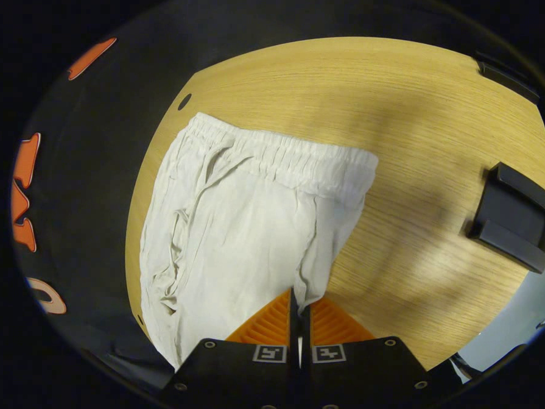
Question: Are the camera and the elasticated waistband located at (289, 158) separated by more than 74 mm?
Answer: Yep

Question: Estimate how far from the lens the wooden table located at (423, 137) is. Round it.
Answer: About 10 cm

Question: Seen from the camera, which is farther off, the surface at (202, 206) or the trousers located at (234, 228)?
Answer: The surface at (202, 206)

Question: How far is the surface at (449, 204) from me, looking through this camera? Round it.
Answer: About 9 cm

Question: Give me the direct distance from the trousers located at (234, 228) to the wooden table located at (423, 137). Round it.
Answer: About 18 cm

